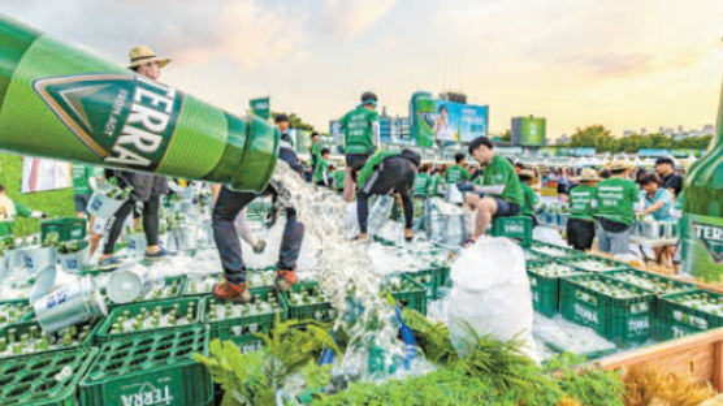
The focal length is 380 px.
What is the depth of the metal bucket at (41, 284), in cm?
208.8
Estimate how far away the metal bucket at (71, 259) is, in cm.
387.8
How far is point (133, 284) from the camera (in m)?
2.225
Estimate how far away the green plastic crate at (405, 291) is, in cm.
237.7
